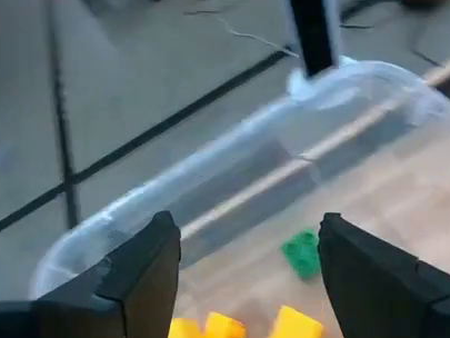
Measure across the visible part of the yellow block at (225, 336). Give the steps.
Real size ~ 3.2 cm
Edges: (206, 336), (245, 336)
Size in the image = 245 - 206 = 39 px
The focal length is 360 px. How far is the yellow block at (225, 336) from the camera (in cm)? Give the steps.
Distance = focal length * real size / size in the image = 360 * 3.2 / 39 = 29.5 cm
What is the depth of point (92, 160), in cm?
180.8
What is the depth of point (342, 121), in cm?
23.2
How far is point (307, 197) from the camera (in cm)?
34.4
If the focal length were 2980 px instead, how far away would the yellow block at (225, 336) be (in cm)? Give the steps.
Distance = focal length * real size / size in the image = 2980 * 3.2 / 39 = 244.5 cm
